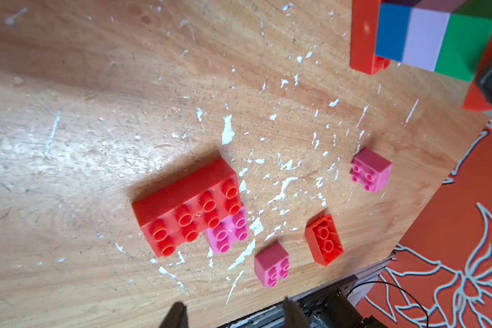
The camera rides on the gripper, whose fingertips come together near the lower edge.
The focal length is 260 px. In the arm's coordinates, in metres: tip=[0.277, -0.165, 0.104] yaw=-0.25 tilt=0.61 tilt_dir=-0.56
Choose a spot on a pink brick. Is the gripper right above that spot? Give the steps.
Pink brick: pixel (272, 259)
Spot straight below the gripper: (149, 179)
Error right in the image ≈ 0.096 m
Error up in the image ≈ -0.133 m
Image right, in the arm's axes = (cos(yaw), sin(yaw)) = (cos(-0.25), sin(-0.25)) = (0.969, -0.247)
Image up, in the arm's axes = (-sin(yaw), cos(yaw)) = (0.247, 0.969)
Move = error right * image right + error up * image up = 0.096 * (0.969, -0.247) + (-0.133) * (0.247, 0.969) = (0.060, -0.153) m
New position = tip + move = (0.277, -0.165) + (0.060, -0.153) = (0.337, -0.318) m
Distance to move = sqrt(0.060^2 + (-0.153)^2) = 0.164 m
Lined up (within 0.02 m)? 0.164 >= 0.02, so no
